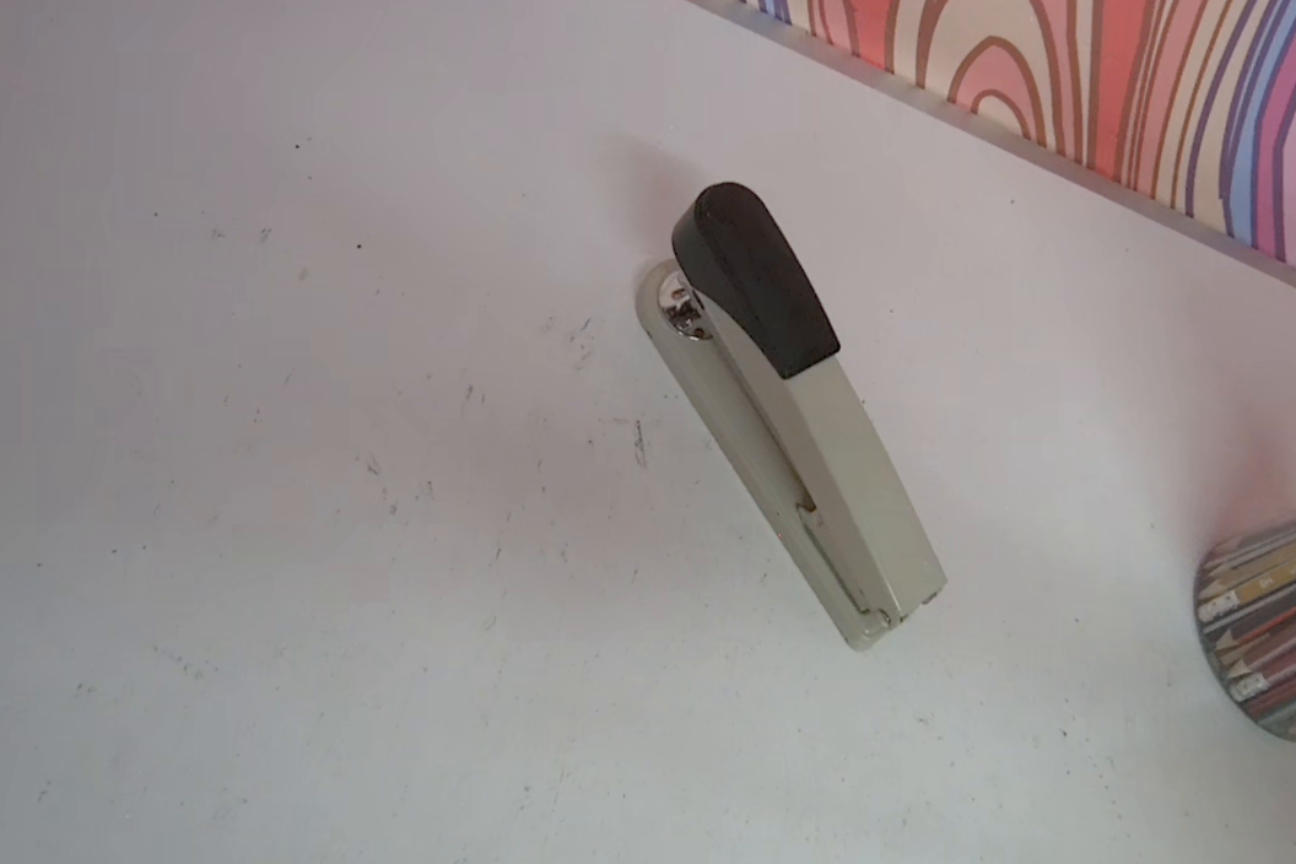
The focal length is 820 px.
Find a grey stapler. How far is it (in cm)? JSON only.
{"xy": [730, 307], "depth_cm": 26.2}
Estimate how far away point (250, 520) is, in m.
0.239
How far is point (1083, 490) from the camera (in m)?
0.345
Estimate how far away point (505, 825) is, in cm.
23.3
